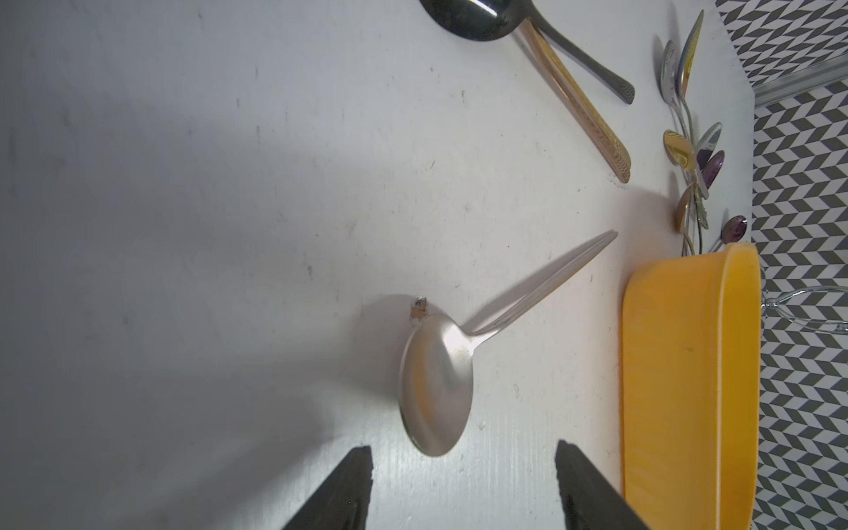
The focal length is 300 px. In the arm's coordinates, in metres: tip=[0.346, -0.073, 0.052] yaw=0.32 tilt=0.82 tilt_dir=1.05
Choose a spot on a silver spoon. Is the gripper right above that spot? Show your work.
Silver spoon: pixel (437, 374)
Spot straight below the gripper: (399, 417)
Offset right in the image ~ 0.015 m
Offset up in the image ~ 0.015 m
Image right, in the arm's axes = (cos(yaw), sin(yaw)) = (cos(0.32), sin(0.32)) = (0.949, 0.315)
Image up, in the arm's axes = (-sin(yaw), cos(yaw)) = (-0.315, 0.949)
Move = offset right * image right + offset up * image up = 0.015 * (0.949, 0.315) + 0.015 * (-0.315, 0.949) = (0.010, 0.019) m
New position = tip + move = (0.346, -0.073) + (0.010, 0.019) = (0.356, -0.054) m
Distance to move = sqrt(0.010**2 + 0.019**2) = 0.021 m
Lined up (within 0.02 m)? 0.021 >= 0.02, so no
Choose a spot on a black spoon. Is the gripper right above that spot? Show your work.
Black spoon: pixel (472, 19)
Spot straight below the gripper: (399, 417)
Offset right in the image ~ 0.033 m
Offset up in the image ~ 0.165 m
Image right, in the arm's axes = (cos(yaw), sin(yaw)) = (cos(0.32), sin(0.32)) = (0.949, 0.315)
Image up, in the arm's axes = (-sin(yaw), cos(yaw)) = (-0.315, 0.949)
Move = offset right * image right + offset up * image up = 0.033 * (0.949, 0.315) + 0.165 * (-0.315, 0.949) = (-0.021, 0.167) m
New position = tip + move = (0.346, -0.073) + (-0.021, 0.167) = (0.325, 0.094) m
Distance to move = sqrt((-0.021)**2 + 0.167**2) = 0.168 m
Lined up (within 0.02 m)? 0.168 >= 0.02, so no
